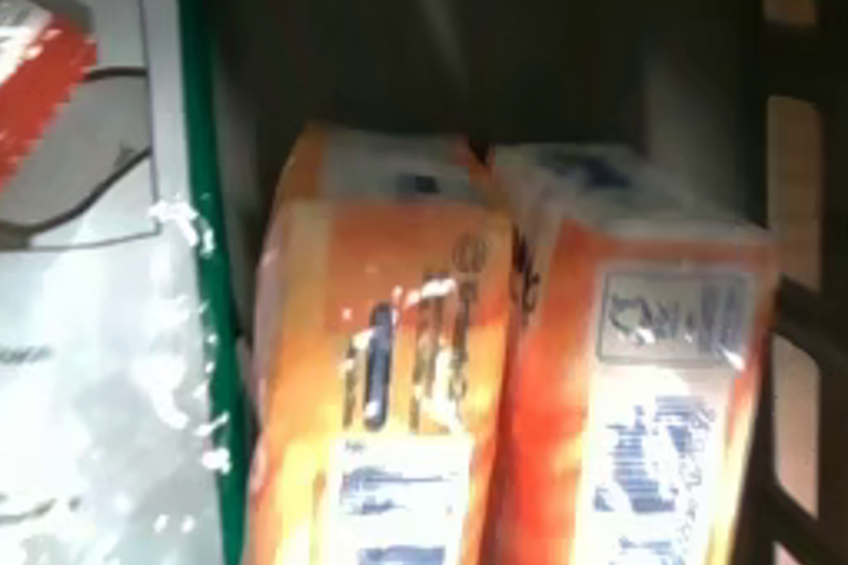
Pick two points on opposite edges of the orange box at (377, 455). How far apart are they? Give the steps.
Physical size ~ 2.7 cm
Endpoints: (261, 449), (490, 462)
Apparent size = sqrt((490 - 261)**2 + (462 - 449)**2) = 229 px
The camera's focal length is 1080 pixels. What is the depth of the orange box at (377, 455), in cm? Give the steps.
Distance from the camera = focal length * physical size / apparent size = 1080 * 2.7 / 229 = 12.7 cm
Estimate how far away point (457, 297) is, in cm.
12.1
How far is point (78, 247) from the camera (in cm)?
15.4
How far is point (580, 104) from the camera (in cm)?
16.4
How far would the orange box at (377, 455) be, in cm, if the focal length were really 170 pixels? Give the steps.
Distance from the camera = focal length * physical size / apparent size = 170 * 2.7 / 229 = 2.0 cm
